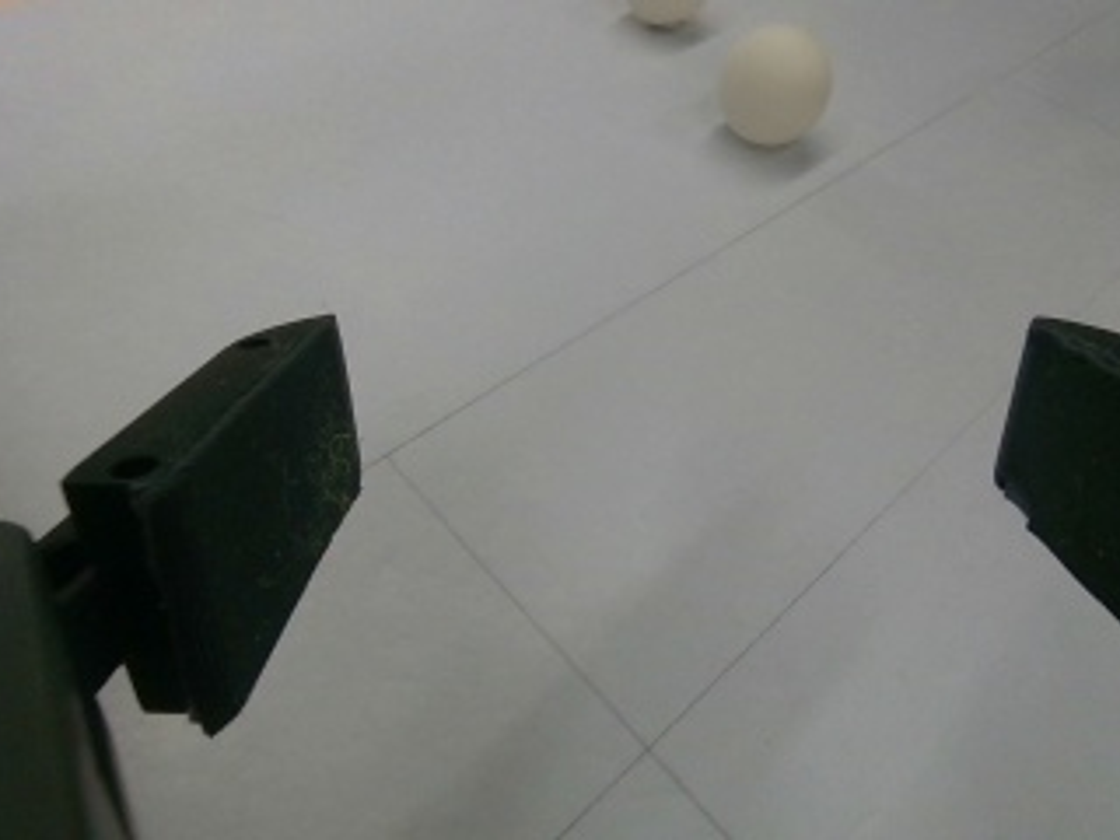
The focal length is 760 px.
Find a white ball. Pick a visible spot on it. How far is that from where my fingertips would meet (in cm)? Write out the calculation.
Where the fingertips would meet: at (662, 387), depth: about 10.8 cm
White ball: at (775, 71), depth: about 25.3 cm
Forward = object depth - fingertip depth = 25.3 - 10.8 = 14.5 cm
Right of the fingertips: about 4.4 cm
Down from the fingertips: about -11.2 cm
Straight-line distance = sqrt(forward^2 + right^2 + down^2) = sqrt(14.5^2 + 4.4^2 + (-11.2)^2) = 18.8 cm
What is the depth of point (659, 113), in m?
0.291
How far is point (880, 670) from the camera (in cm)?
16.1
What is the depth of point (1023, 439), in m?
0.092
